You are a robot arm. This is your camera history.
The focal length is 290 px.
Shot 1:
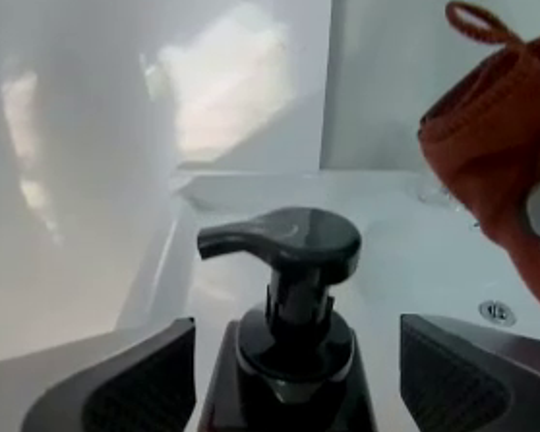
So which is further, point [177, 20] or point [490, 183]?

point [177, 20]

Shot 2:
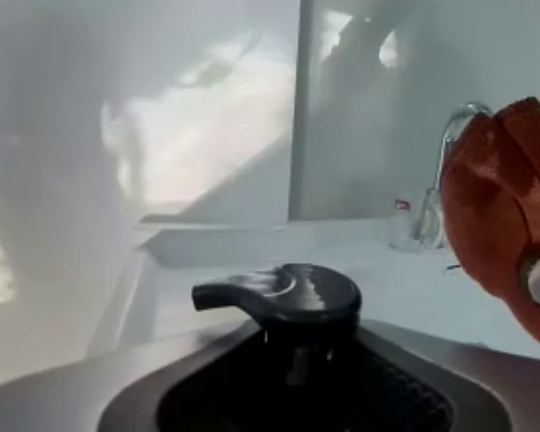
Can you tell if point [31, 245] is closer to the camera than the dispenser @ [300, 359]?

No.

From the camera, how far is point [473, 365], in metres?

0.062

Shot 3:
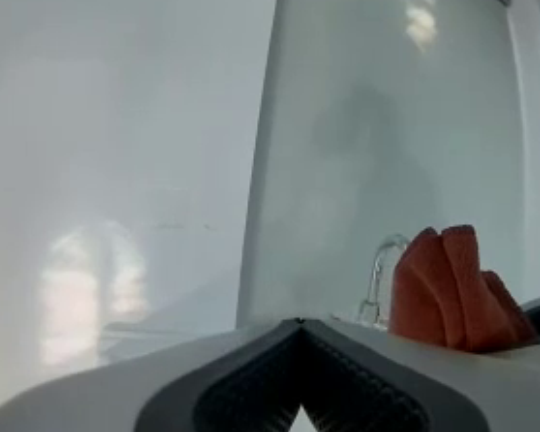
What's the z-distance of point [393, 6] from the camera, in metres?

0.907

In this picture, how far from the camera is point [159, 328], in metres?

0.506

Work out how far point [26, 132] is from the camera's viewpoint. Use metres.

0.415

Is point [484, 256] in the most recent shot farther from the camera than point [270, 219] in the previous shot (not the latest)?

Yes.

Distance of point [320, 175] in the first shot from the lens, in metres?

0.486

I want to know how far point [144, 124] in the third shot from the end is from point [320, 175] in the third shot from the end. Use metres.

0.295

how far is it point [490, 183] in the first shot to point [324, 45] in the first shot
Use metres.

0.397

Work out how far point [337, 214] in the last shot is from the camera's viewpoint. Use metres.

0.806

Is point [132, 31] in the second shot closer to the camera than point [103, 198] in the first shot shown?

Yes.

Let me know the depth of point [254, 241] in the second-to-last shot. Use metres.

0.469

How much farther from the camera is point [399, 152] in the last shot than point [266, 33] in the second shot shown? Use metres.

0.490

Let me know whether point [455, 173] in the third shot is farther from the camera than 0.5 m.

Yes.

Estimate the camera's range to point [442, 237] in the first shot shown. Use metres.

0.412

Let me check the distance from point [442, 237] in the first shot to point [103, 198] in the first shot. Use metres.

0.546

